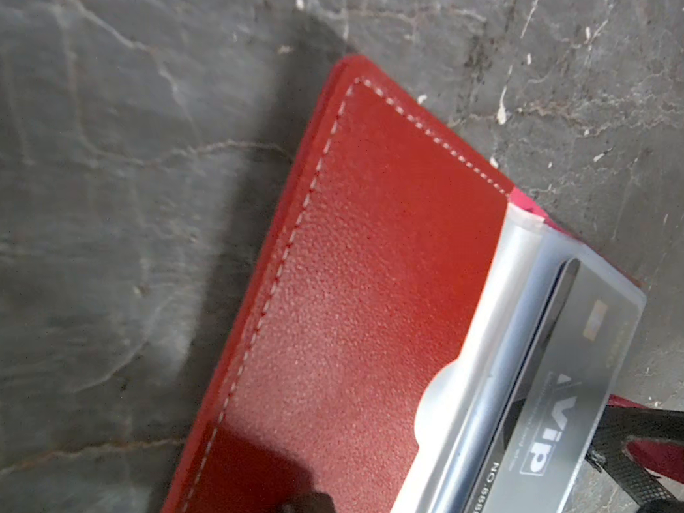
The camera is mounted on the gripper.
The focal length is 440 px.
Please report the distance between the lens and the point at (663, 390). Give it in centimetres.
23.5 cm
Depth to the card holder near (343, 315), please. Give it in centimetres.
8.5 cm
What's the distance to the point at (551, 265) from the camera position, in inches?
4.7 in
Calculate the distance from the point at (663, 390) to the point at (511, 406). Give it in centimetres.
16.8 cm
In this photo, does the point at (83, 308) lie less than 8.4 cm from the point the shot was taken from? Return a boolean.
True
